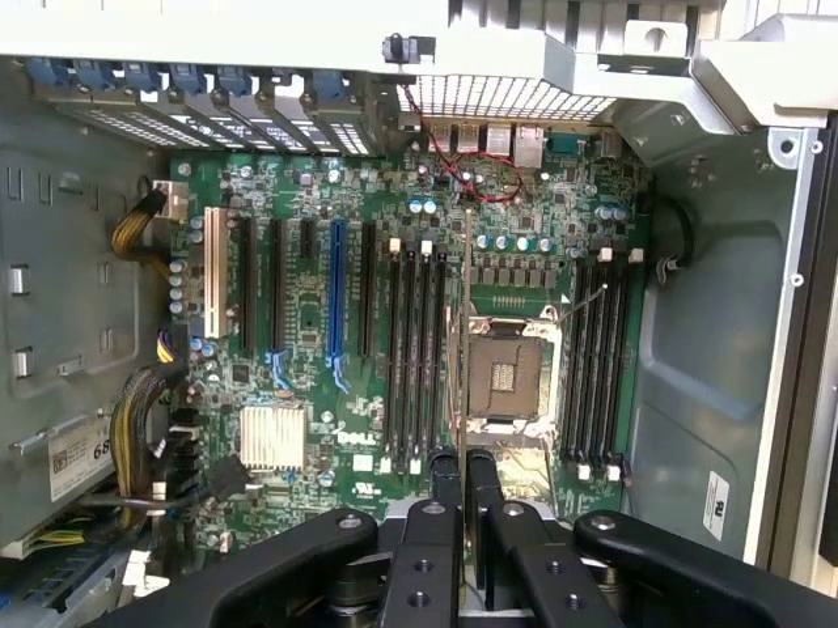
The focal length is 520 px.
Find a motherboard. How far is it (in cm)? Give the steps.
Position in the image: (368, 310)
Edge pixels: (188, 352), (638, 331)
Size in the image = √((638 - 188)² + (352 - 331)²) = 450 px
Physical size ≈ 30.8 cm
Depth = focal length × physical size / size in the image = 520 × 30.8 / 450 = 35.6 cm
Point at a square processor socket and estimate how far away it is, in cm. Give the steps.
Position in the image: (504, 372)
Edge pixels: (503, 419), (506, 338)
Size in the image = √((506 - 503)² + (419 - 338)²) = 81 px
Physical size ≈ 5.7 cm
Depth = focal length × physical size / size in the image = 520 × 5.7 / 81 = 36.6 cm
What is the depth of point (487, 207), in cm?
34.3
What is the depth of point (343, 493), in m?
0.370
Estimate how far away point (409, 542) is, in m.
0.095
